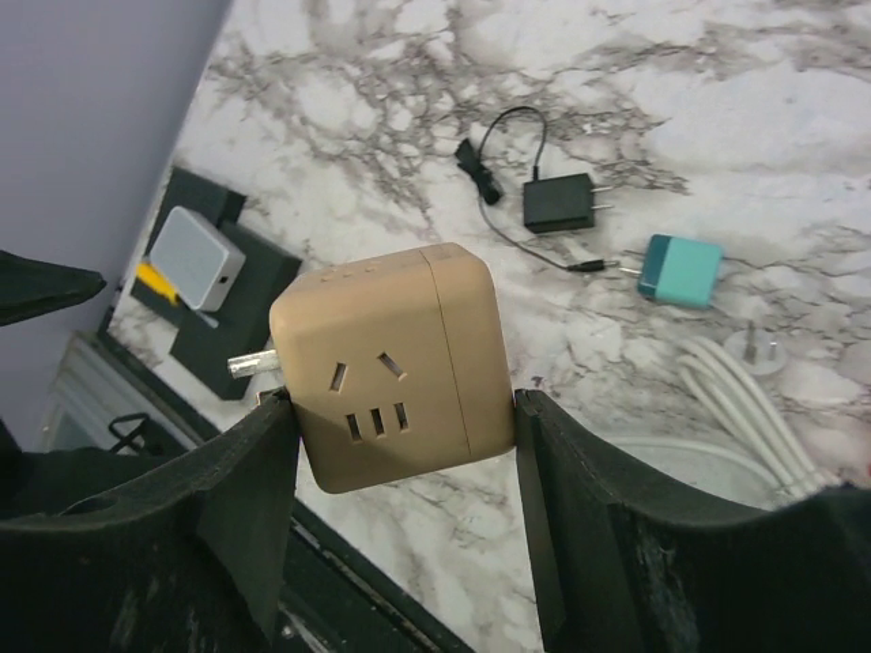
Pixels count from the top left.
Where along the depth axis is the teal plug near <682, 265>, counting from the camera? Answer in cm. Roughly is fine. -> 34
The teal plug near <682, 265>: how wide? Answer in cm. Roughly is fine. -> 4
